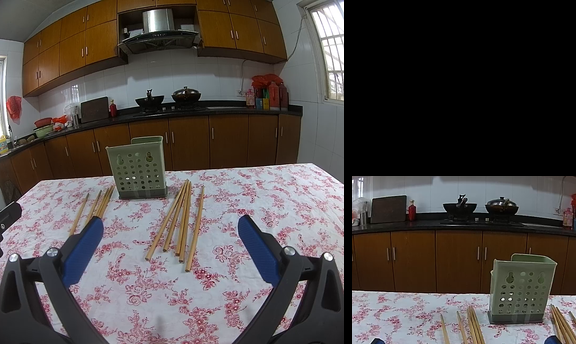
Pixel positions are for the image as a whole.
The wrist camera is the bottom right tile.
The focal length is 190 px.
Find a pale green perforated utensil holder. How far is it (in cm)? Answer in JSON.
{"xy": [519, 289], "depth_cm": 37.4}
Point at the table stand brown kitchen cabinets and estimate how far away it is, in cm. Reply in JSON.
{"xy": [411, 260], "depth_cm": 151.8}
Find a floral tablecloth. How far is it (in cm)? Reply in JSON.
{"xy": [373, 330], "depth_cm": 35.5}
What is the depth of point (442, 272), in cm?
156.7
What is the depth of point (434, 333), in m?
0.36
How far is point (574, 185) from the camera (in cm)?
179.3
